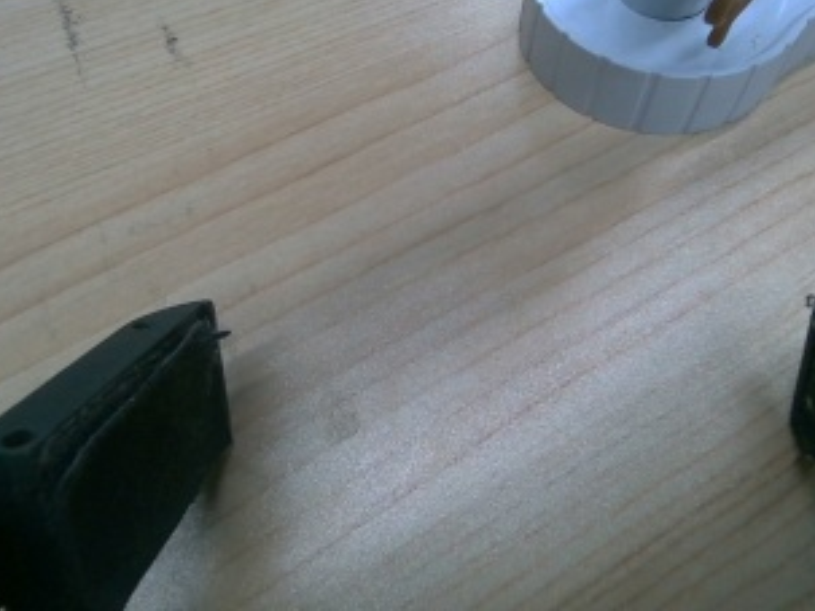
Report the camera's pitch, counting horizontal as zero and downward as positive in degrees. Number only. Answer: 65
